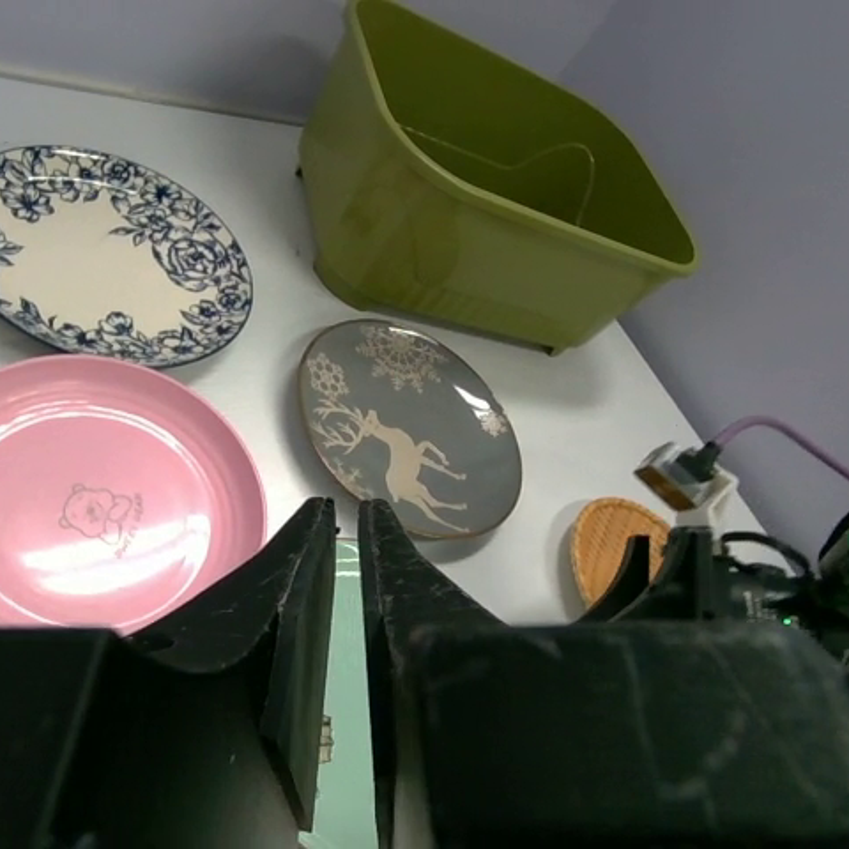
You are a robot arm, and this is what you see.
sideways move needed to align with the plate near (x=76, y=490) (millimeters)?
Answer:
Maybe 167 millimeters left.
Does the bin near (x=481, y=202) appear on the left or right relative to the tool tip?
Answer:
Confirmed: right.
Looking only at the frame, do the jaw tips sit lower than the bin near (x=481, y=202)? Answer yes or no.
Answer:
Yes.
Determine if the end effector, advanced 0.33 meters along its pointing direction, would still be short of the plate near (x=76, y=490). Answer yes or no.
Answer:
No
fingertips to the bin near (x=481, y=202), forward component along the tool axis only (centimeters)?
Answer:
The bin near (x=481, y=202) is 38.1 centimeters ahead.
